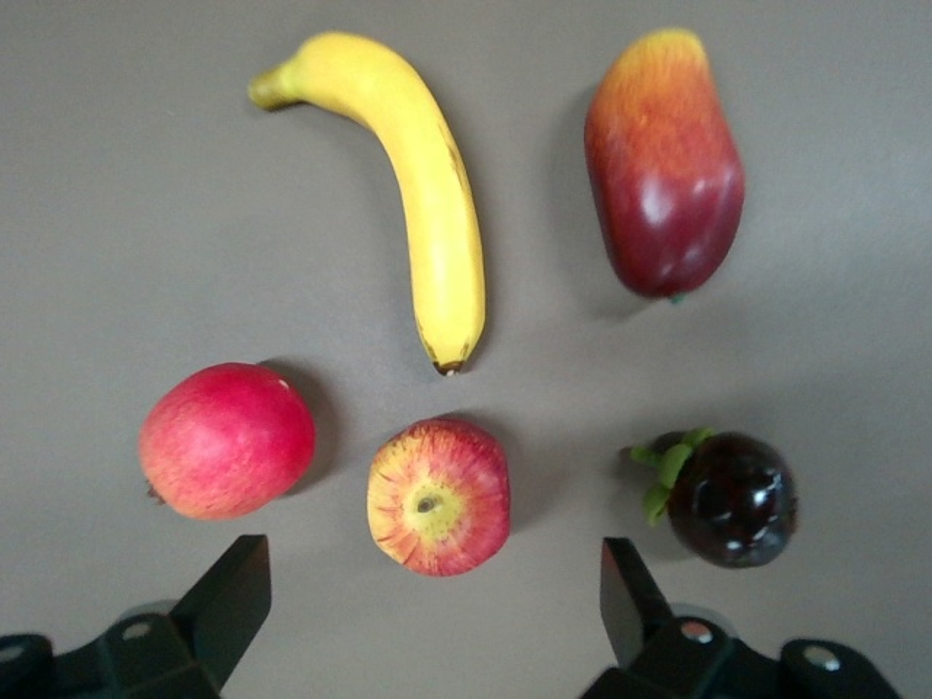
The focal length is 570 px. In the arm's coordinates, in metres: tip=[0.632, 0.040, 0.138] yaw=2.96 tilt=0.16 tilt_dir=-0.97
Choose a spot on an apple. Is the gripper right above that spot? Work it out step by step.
Apple: pixel (439, 503)
Spot straight below the gripper: (468, 503)
Gap right in the image ≈ -0.014 m
Gap up in the image ≈ -0.001 m
Image right, in the arm's axes = (cos(yaw), sin(yaw)) = (cos(2.96), sin(2.96)) = (-0.984, 0.181)
Image up, in the arm's axes = (-sin(yaw), cos(yaw)) = (-0.181, -0.984)
Move = gap right * image right + gap up * image up = -0.014 * (-0.984, 0.181) + (-0.001) * (-0.181, -0.984) = (0.014, -0.002) m
Target = tip + move = (0.632, 0.040) + (0.014, -0.002) = (0.646, 0.038) m
Distance to move = sqrt(0.014^2 + (-0.002)^2) = 0.014 m
Lined up (within 0.02 m)? 0.014 < 0.02, so yes
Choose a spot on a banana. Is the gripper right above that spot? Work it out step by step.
Banana: pixel (344, 73)
Spot straight below the gripper: (468, 503)
Gap right in the image ≈ -0.059 m
Gap up in the image ≈ 0.206 m
Image right, in the arm's axes = (cos(yaw), sin(yaw)) = (cos(2.96), sin(2.96)) = (-0.984, 0.181)
Image up, in the arm's axes = (-sin(yaw), cos(yaw)) = (-0.181, -0.984)
Move = gap right * image right + gap up * image up = -0.059 * (-0.984, 0.181) + 0.206 * (-0.181, -0.984) = (0.021, -0.213) m
Target = tip + move = (0.632, 0.040) + (0.021, -0.213) = (0.653, -0.173) m
Distance to move = sqrt(0.021^2 + (-0.213)^2) = 0.214 m
Lined up (within 0.02 m)? 0.214 >= 0.02, so no
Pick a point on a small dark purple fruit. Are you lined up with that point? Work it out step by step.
Small dark purple fruit: pixel (725, 488)
Spot straight below the gripper: (468, 503)
Gap right in the image ≈ 0.111 m
Gap up in the image ≈ 0.003 m
Image right, in the arm's axes = (cos(yaw), sin(yaw)) = (cos(2.96), sin(2.96)) = (-0.984, 0.181)
Image up, in the arm's axes = (-sin(yaw), cos(yaw)) = (-0.181, -0.984)
Move = gap right * image right + gap up * image up = 0.111 * (-0.984, 0.181) + 0.003 * (-0.181, -0.984) = (-0.110, 0.017) m
Target = tip + move = (0.632, 0.040) + (-0.110, 0.017) = (0.522, 0.057) m
Distance to move = sqrt((-0.110)^2 + 0.017^2) = 0.111 m
Lined up (within 0.02 m)? 0.111 >= 0.02, so no
